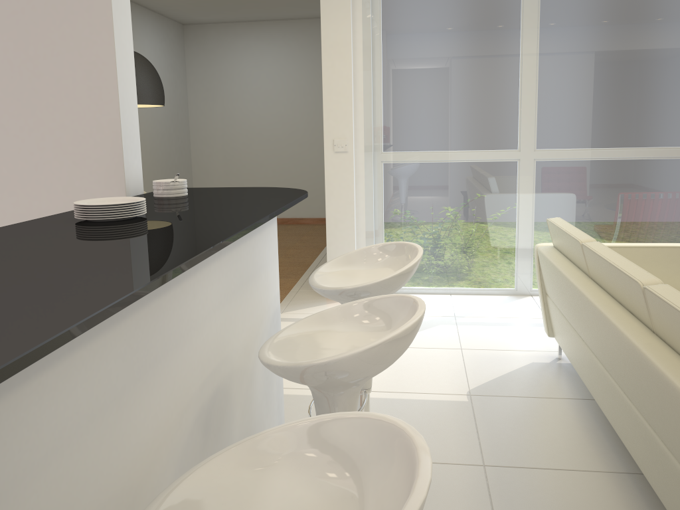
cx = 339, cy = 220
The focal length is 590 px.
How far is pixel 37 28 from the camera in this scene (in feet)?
7.76

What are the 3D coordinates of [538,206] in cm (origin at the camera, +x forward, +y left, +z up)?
(506, -171, 12)

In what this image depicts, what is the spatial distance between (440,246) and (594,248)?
2.60 meters

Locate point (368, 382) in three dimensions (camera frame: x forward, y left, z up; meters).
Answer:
(2.31, -0.11, -0.64)

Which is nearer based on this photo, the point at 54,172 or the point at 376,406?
the point at 54,172

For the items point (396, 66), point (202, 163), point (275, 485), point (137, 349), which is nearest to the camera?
point (275, 485)

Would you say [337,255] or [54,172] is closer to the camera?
[54,172]

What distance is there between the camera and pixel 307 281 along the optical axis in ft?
19.2

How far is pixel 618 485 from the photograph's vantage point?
2410 mm

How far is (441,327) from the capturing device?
14.4 feet

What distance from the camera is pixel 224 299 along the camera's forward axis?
5.65 feet

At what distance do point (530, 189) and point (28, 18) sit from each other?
3967 millimetres

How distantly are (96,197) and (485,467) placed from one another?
202 cm

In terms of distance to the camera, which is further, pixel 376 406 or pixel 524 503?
pixel 376 406

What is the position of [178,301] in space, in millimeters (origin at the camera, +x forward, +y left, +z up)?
(1400, 383, -194)

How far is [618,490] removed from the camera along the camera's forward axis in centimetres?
238

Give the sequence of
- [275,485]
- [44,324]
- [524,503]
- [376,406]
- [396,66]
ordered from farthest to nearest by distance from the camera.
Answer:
[396,66]
[376,406]
[524,503]
[275,485]
[44,324]

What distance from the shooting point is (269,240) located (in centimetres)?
225

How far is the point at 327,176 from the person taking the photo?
510 centimetres

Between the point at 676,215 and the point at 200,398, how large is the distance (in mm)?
4669

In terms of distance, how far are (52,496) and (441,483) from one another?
1.89 m

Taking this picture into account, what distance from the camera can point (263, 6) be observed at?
8.15 m

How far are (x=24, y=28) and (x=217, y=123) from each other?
282 inches
